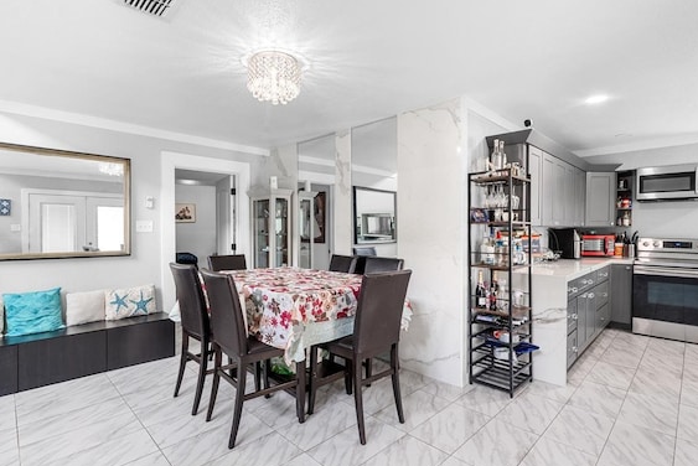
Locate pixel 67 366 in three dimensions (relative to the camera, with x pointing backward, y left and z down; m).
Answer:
(-2.95, 2.27, 1.07)

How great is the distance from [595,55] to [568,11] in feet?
2.07

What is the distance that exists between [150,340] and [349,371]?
1.96m

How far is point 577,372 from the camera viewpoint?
325 cm

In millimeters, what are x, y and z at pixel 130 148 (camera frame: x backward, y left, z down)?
(-3741, 2190, -850)

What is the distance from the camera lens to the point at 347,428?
90.8 inches

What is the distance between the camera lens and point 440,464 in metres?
1.96

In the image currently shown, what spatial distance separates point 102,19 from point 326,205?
2673 millimetres

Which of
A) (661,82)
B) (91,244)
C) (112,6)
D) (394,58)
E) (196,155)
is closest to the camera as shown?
(112,6)

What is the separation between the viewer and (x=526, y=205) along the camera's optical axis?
330 cm

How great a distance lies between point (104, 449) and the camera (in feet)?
6.68

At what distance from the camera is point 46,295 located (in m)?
3.14

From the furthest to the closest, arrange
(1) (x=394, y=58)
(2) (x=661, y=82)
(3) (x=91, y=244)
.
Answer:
(3) (x=91, y=244) → (2) (x=661, y=82) → (1) (x=394, y=58)

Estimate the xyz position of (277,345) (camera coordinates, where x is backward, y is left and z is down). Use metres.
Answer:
(-2.18, 0.42, 0.66)

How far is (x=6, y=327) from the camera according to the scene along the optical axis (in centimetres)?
294

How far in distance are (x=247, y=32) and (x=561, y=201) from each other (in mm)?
3629

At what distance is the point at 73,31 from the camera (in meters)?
2.00

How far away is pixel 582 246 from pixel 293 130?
153 inches

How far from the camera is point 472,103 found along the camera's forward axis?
309cm

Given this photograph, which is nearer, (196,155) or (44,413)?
(44,413)

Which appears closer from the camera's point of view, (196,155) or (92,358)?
(92,358)

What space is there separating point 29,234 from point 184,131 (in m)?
1.70

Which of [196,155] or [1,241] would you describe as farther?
[196,155]
